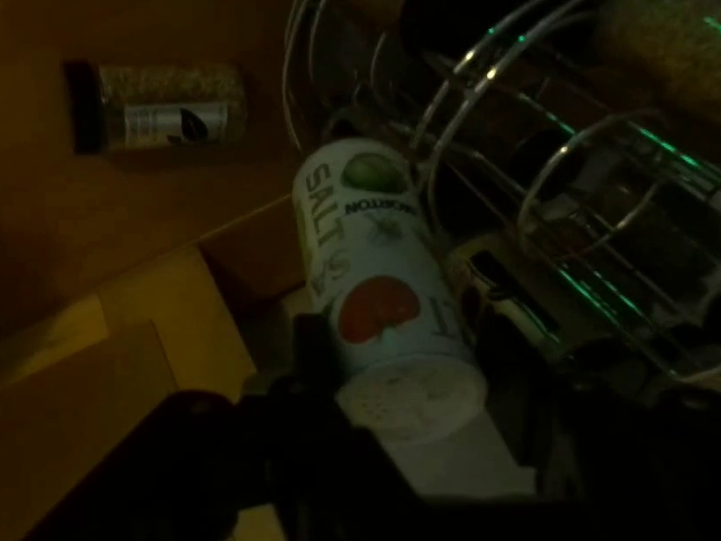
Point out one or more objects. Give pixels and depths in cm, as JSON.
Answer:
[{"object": "labelled jar", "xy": [173, 106], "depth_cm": 31.3}, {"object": "salt bottle", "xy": [367, 224], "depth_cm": 17.9}, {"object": "tabletop", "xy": [12, 190], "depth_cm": 34.1}]

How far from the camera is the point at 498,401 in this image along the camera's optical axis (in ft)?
0.512

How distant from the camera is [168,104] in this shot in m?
0.312

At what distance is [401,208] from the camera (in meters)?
0.187

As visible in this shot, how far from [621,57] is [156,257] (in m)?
0.293

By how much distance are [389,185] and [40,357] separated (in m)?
0.295

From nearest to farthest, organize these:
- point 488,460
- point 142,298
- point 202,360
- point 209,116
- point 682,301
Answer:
point 682,301
point 209,116
point 202,360
point 142,298
point 488,460

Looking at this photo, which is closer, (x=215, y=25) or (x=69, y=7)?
(x=69, y=7)

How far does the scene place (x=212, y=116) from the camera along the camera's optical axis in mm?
325

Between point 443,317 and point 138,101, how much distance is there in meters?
0.214

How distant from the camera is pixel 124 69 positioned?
30.9cm

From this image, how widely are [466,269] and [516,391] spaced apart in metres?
0.161

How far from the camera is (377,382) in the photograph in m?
0.155

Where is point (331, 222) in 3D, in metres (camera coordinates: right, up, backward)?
(-0.009, 0.014, -0.184)

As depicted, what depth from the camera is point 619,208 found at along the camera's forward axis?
310 mm

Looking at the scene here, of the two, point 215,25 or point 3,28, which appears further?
point 215,25

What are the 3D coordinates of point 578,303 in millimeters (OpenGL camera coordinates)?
(90, -14, -281)

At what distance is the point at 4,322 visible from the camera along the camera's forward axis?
15.44 inches
